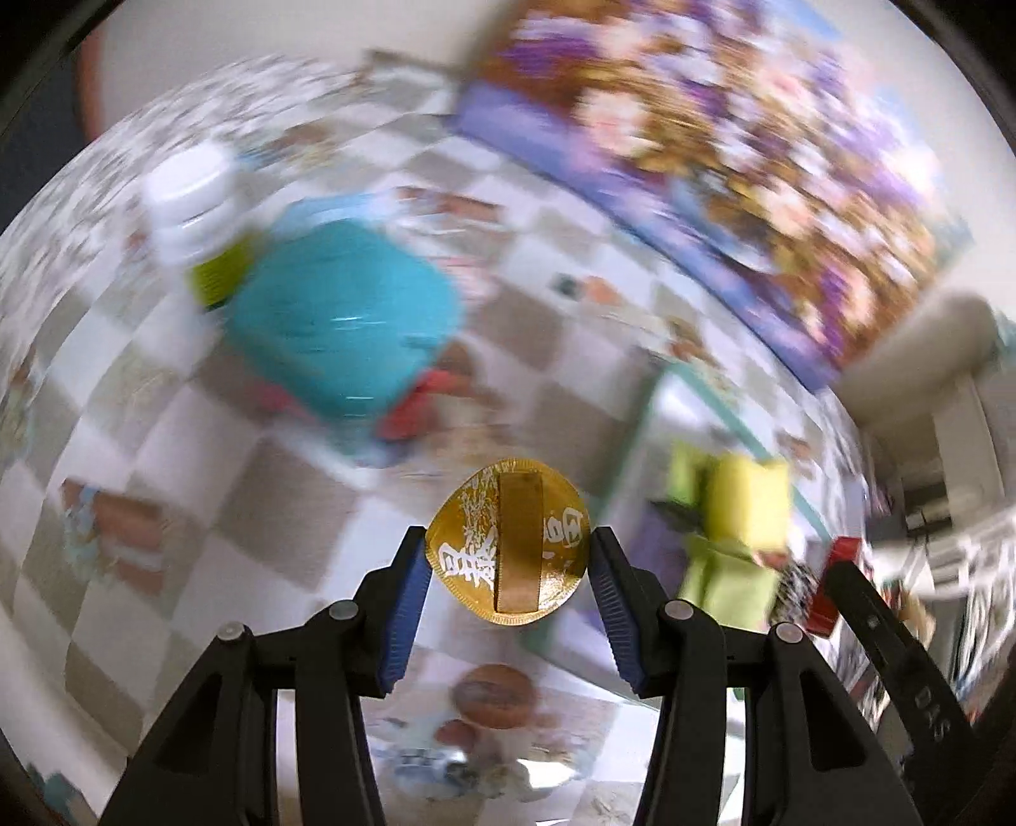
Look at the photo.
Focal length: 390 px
[request] Give the depth of the gold foil-wrapped disc at pixel (508, 544) relative to the camera.
[reply] 11.1 cm.
[request] Teleop here, how wide is the gold foil-wrapped disc at pixel (508, 544) so I can set the jaws?
[reply] 5.0 cm.
